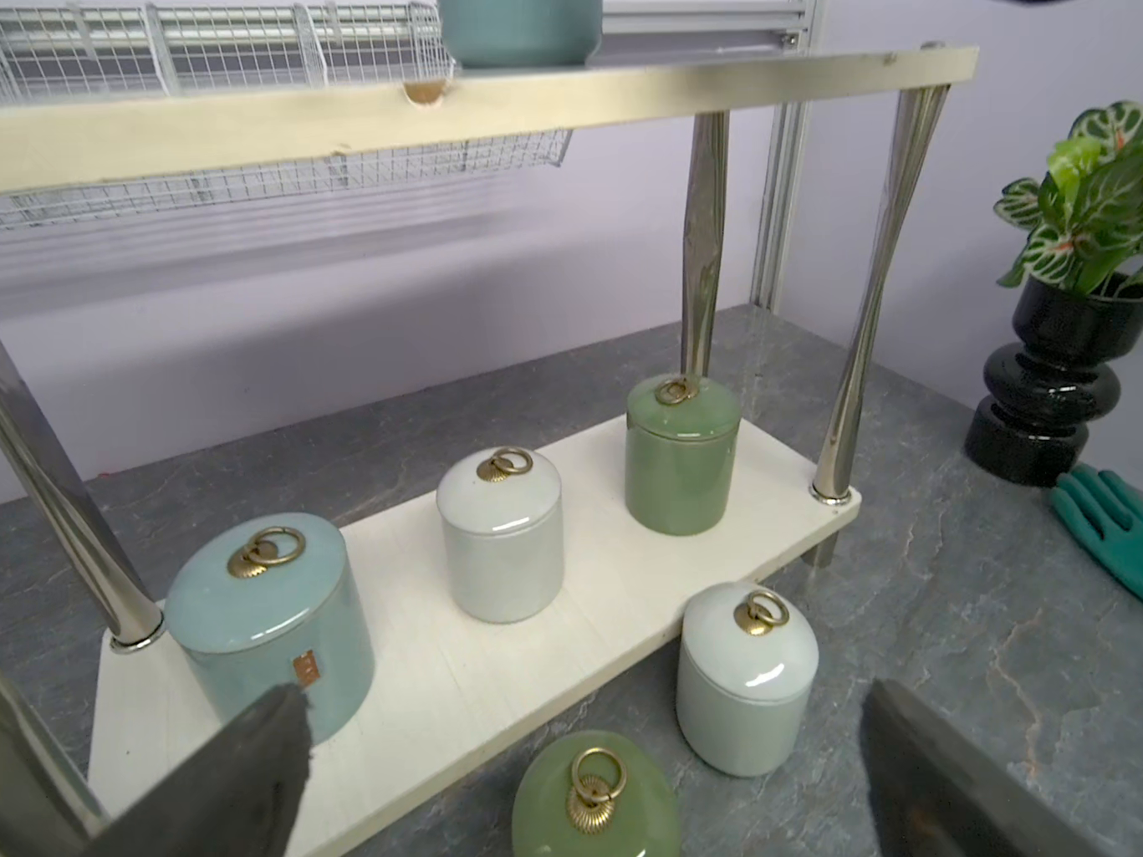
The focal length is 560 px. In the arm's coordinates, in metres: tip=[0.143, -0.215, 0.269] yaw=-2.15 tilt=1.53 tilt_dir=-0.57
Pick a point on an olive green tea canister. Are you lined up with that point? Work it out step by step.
Olive green tea canister: at (594, 803)
Where the gripper would land if lowered vertically: below the picture
Error right in the picture ≈ 0.008 m
Error up in the picture ≈ 0.073 m
Picture right, in the arm's axes = (cos(yaw), sin(yaw)) = (cos(-2.15), sin(-2.15)) = (-0.547, -0.837)
Picture up, in the arm's axes = (-sin(yaw), cos(yaw)) = (0.837, -0.547)
Move = error right × picture right + error up × picture up = 0.008 × (-0.547, -0.837) + 0.073 × (0.837, -0.547) = (0.057, -0.047) m
New position = tip + move = (0.143, -0.215) + (0.057, -0.047) = (0.200, -0.262) m
Length of the move = √(0.057² + (-0.047)²) = 0.074 m
Lined up (within 0.02 m)? 0.074 ≥ 0.02, so no
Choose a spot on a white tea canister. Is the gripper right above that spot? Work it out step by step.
White tea canister: at (751, 656)
Where the gripper would land if lowered vertically: below the picture
Error right in the picture ≈ 0.095 m
Error up in the picture ≈ 0.143 m
Picture right, in the arm's axes = (cos(yaw), sin(yaw)) = (cos(-2.15), sin(-2.15)) = (-0.547, -0.837)
Picture up, in the arm's axes = (-sin(yaw), cos(yaw)) = (0.837, -0.547)
Move = error right × picture right + error up × picture up = 0.095 × (-0.547, -0.837) + 0.143 × (0.837, -0.547) = (0.068, -0.158) m
New position = tip + move = (0.143, -0.215) + (0.068, -0.158) = (0.211, -0.373) m
Length of the move = √(0.068² + (-0.158)²) = 0.172 m
Lined up (within 0.02 m)? 0.172 ≥ 0.02, so no
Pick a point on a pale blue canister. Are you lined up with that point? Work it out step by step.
Pale blue canister: at (266, 610)
Where the gripper would land if lowered vertically: below the picture
Error right in the picture ≈ -0.141 m
Error up in the picture ≈ 0.121 m
Picture right, in the arm's axes = (cos(yaw), sin(yaw)) = (cos(-2.15), sin(-2.15)) = (-0.547, -0.837)
Picture up, in the arm's axes = (-sin(yaw), cos(yaw)) = (0.837, -0.547)
Move = error right × picture right + error up × picture up = -0.141 × (-0.547, -0.837) + 0.121 × (0.837, -0.547) = (0.178, 0.052) m
New position = tip + move = (0.143, -0.215) + (0.178, 0.052) = (0.321, -0.163) m
Length of the move = √(0.178² + 0.052²) = 0.185 m
Lined up (within 0.02 m)? 0.185 ≥ 0.02, so no
